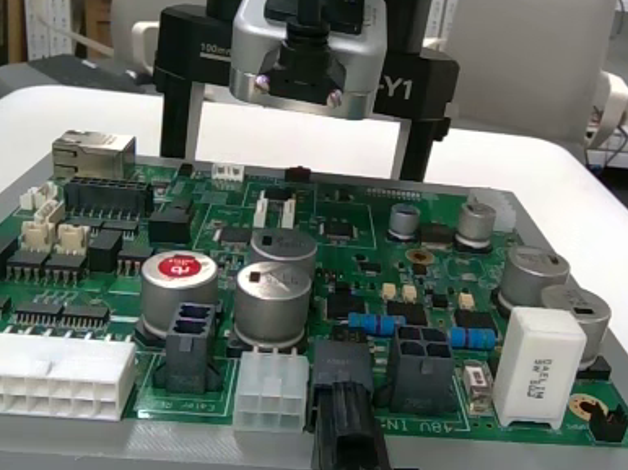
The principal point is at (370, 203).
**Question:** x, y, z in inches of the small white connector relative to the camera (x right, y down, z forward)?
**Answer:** (-0.8, 1.5, 5.0)

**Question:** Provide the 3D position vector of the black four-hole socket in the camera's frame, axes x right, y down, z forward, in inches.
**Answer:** (0.4, 1.4, 5.4)

